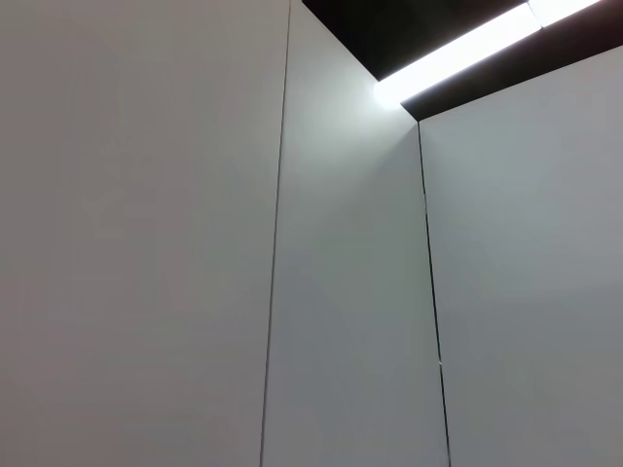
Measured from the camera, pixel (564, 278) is 33.3 inches away.
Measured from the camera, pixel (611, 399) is 29.8 inches away.
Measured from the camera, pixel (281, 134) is 28.9 inches away.
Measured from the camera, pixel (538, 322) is 33.5 inches away.
